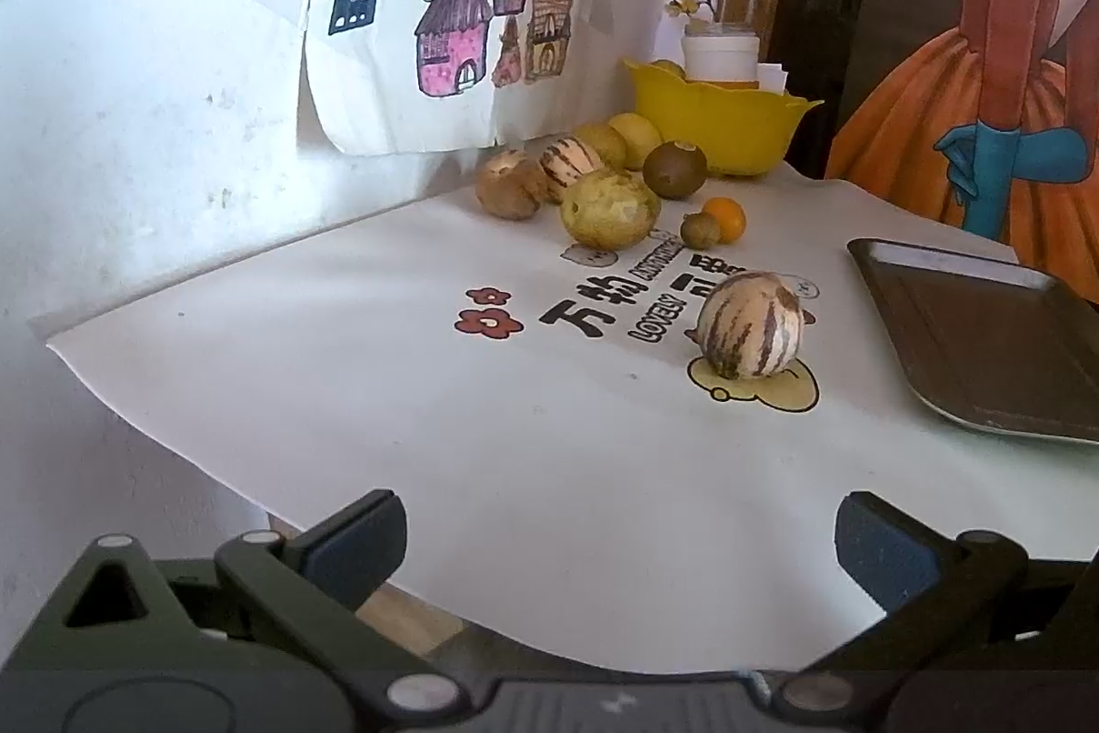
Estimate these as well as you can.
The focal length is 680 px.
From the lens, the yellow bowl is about 653 millimetres away.
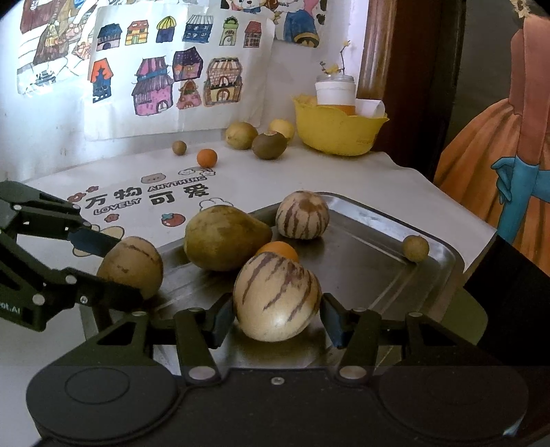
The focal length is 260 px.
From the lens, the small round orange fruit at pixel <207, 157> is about 380 millimetres away.
